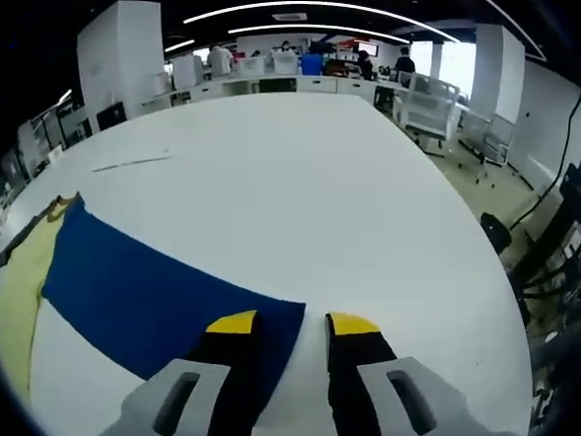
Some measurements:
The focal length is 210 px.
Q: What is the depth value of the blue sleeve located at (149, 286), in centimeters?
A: I'd estimate 13.6 centimetres.
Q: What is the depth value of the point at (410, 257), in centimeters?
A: I'd estimate 15.3 centimetres.
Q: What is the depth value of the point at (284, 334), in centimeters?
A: I'd estimate 11.2 centimetres.
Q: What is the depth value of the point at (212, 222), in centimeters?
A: I'd estimate 19.4 centimetres.
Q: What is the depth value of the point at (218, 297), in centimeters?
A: I'd estimate 13.3 centimetres.
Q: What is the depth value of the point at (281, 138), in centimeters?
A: I'd estimate 34.7 centimetres.
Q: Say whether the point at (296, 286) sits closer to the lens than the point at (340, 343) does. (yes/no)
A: no
